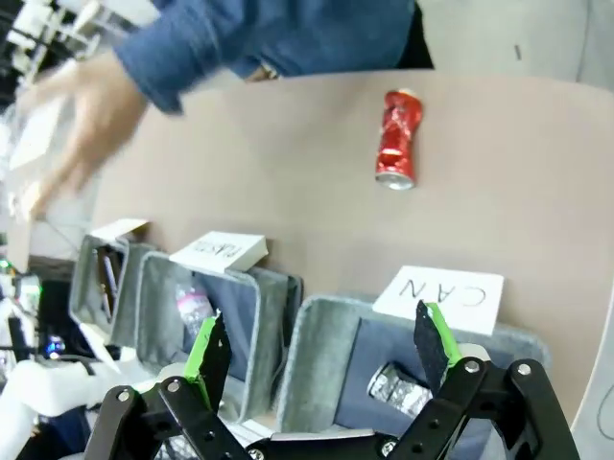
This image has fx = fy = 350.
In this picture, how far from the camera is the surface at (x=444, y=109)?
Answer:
40.8 cm.
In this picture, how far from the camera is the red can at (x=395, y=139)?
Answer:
41.3 cm.
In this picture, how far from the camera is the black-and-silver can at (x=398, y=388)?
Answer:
36.7 cm.
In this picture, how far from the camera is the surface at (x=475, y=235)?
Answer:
37.1 cm.
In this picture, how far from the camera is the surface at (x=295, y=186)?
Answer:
54.4 cm.
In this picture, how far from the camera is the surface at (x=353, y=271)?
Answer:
45.7 cm.
